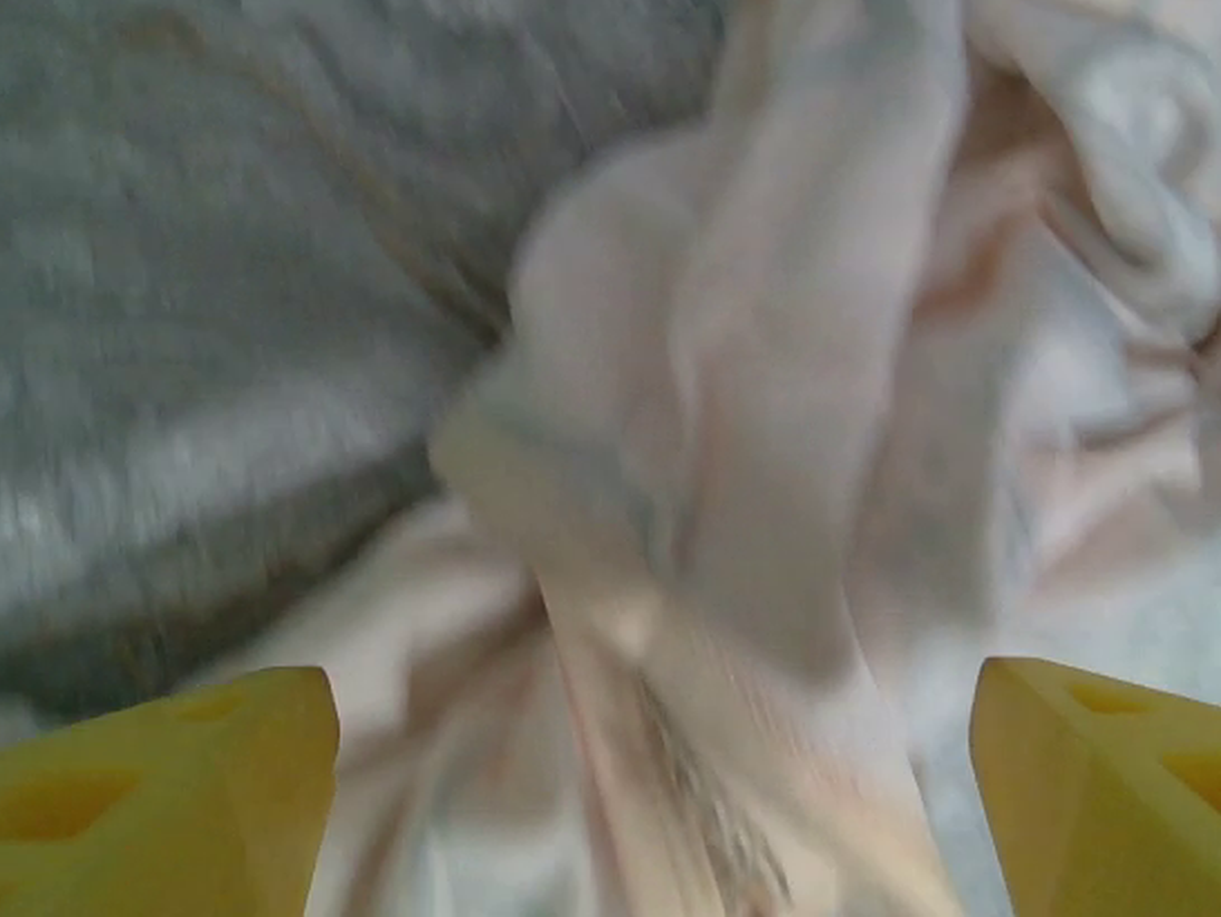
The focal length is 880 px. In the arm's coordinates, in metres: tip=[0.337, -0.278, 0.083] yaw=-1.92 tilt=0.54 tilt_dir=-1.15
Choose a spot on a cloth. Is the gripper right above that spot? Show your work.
Cloth: at (703, 515)
Spot straight below the gripper: (524, 579)
Gap right in the picture ≈ 0.014 m
Gap up in the picture ≈ 0.016 m
Picture right, in the arm's axes = (cos(yaw), sin(yaw)) = (cos(-1.92), sin(-1.92)) = (-0.342, -0.940)
Picture up, in the arm's axes = (-sin(yaw), cos(yaw)) = (0.940, -0.342)
Move = gap right * picture right + gap up * picture up = 0.014 * (-0.342, -0.940) + 0.016 * (0.940, -0.342) = (0.010, -0.019) m
Target = tip + move = (0.337, -0.278) + (0.010, -0.019) = (0.347, -0.297) m
Distance to move = sqrt(0.010^2 + (-0.019)^2) = 0.021 m
Lined up (within 0.02 m)? 0.021 >= 0.02, so no
